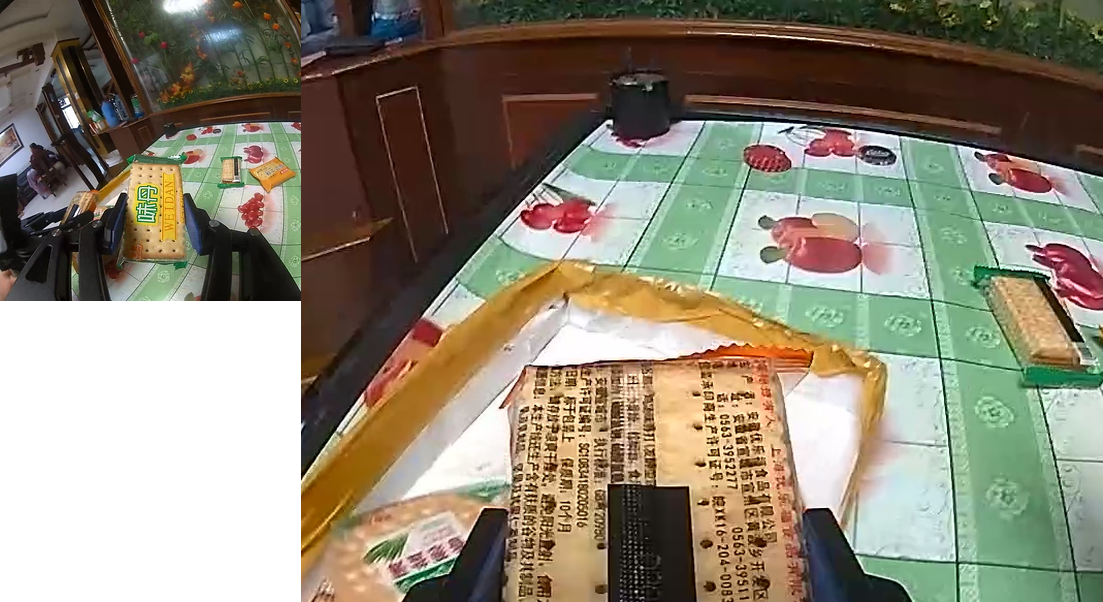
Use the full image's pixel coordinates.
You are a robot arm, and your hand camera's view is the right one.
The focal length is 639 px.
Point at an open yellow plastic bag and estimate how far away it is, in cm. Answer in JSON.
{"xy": [438, 382], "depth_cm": 28.1}
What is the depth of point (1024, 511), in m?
0.25
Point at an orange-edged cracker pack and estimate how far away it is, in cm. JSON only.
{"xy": [655, 506], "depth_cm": 10.9}
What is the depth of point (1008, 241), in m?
0.43
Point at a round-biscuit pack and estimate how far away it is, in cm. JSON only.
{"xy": [397, 568], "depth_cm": 20.3}
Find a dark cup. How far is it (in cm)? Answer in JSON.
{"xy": [639, 103], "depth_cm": 57.8}
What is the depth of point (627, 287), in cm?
32.8
